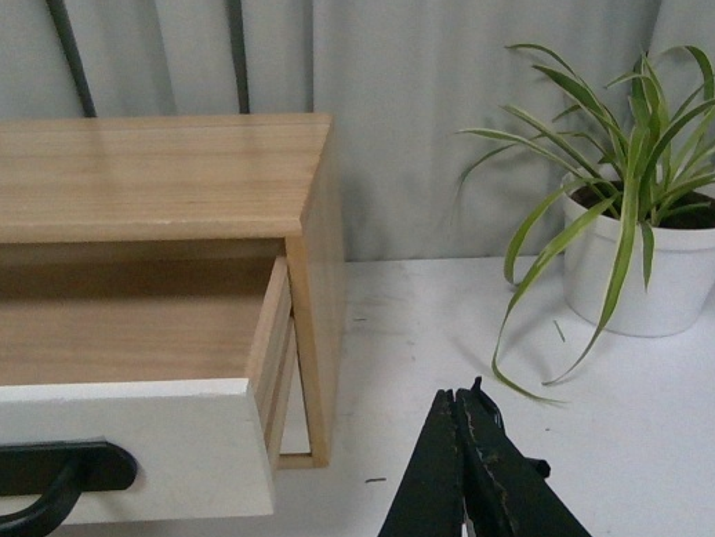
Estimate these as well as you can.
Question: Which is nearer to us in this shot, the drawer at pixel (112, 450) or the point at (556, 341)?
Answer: the drawer at pixel (112, 450)

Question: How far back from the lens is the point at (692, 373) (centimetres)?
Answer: 49.5 cm

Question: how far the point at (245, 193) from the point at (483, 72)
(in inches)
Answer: 13.2 in

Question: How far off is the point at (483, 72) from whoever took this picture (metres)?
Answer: 0.569 m

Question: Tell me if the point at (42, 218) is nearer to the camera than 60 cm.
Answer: yes

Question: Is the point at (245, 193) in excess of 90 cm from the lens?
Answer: no

